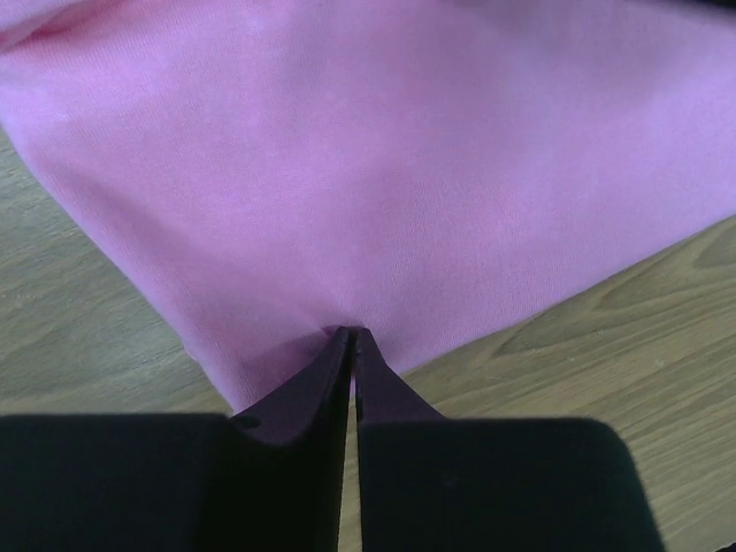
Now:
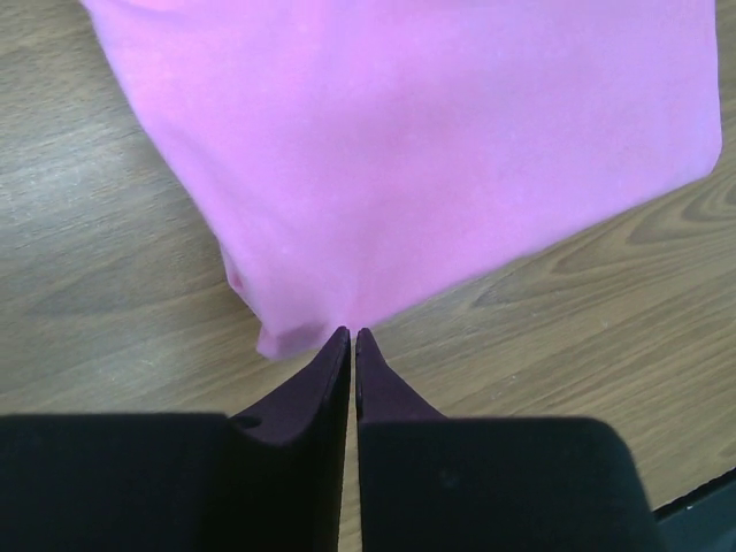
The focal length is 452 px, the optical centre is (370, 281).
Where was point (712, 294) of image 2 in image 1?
out of view
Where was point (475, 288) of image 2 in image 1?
[498, 334]
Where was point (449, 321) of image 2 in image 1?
[465, 374]
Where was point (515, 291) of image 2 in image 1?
[549, 334]
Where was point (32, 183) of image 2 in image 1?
out of view
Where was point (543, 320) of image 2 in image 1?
[582, 364]
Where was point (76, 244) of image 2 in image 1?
out of view
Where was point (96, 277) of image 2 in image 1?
[26, 355]
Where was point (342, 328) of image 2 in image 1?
on the gripper
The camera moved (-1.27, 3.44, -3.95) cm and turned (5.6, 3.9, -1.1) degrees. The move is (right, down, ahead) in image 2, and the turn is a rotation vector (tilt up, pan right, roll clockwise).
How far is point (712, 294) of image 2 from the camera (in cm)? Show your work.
In image 1: out of view, so can't triangulate
Depth by eye: about 25.4 cm
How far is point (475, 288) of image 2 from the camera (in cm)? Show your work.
In image 1: (498, 334)
Lens distortion: small
With the camera's turn undone = (498, 334) rotated by (-5.6, -3.9, 1.1) degrees = (466, 380)
Shift in y = 380 - 288 = 92 px
Pixels from centre = 380 - 281 = 99 px
Depth = (focal length * move down - pixels from centre * move ahead) / shift = (452 * 3.44 - 99 * (-3.95)) / 92 = (1554.88 - (-391.05)) / 92 = 1945.93 / 92 = 21.2 cm
